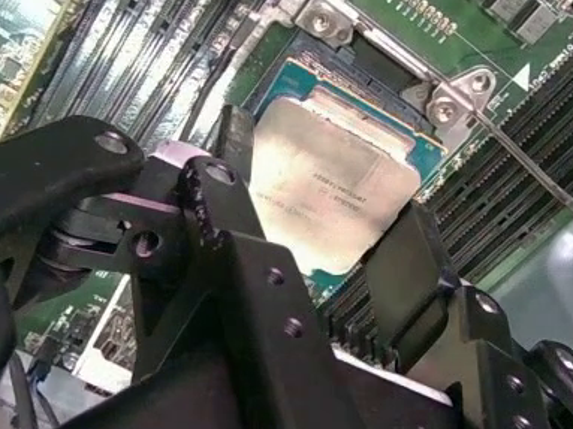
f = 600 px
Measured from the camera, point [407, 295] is 13.6 centimeters away.
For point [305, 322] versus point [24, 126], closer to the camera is point [305, 322].
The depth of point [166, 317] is 10.0 centimeters.
